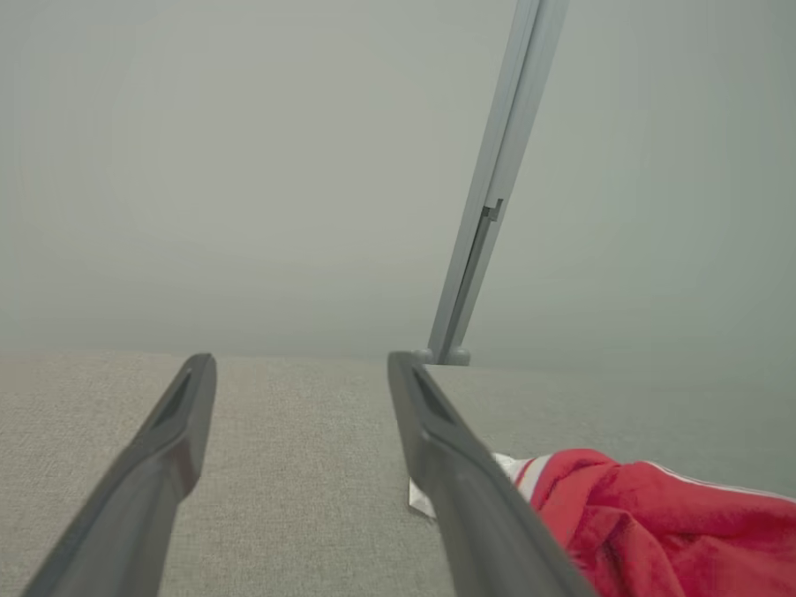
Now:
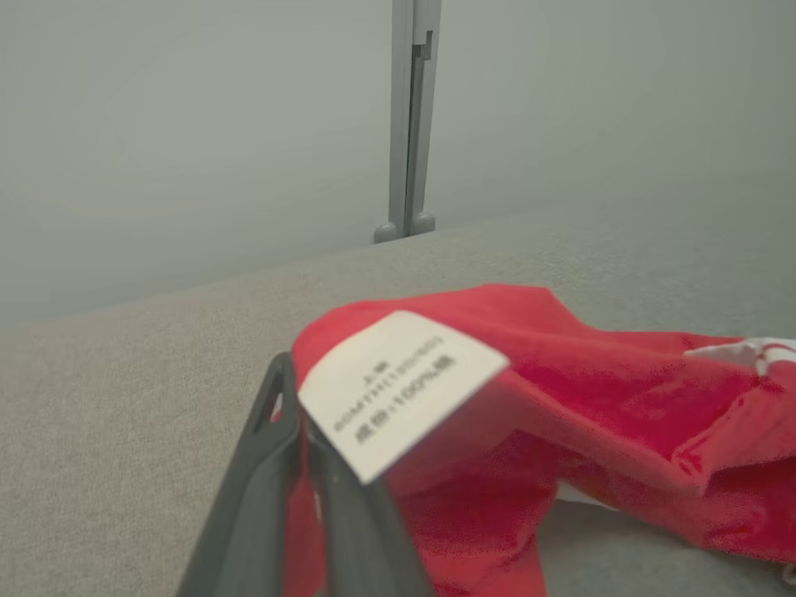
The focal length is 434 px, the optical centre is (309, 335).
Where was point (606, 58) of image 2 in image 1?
[650, 258]
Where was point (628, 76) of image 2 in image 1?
[668, 277]
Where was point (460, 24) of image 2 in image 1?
[527, 200]
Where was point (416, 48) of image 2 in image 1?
[486, 209]
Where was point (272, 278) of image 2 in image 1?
[323, 369]
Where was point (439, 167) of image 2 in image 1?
[484, 312]
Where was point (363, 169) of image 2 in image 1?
[415, 296]
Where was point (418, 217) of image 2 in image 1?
[455, 351]
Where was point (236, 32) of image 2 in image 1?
[341, 161]
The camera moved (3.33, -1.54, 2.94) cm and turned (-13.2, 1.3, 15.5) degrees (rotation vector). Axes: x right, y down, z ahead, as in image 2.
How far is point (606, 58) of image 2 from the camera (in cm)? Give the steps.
Match in image 1: (650, 258)
Lens distortion: too large to triangulate
Depth by eye ≈ 63.8 cm
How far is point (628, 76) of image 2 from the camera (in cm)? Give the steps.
Match in image 1: (668, 277)
Lens distortion: too large to triangulate
Depth by eye ≈ 66.2 cm
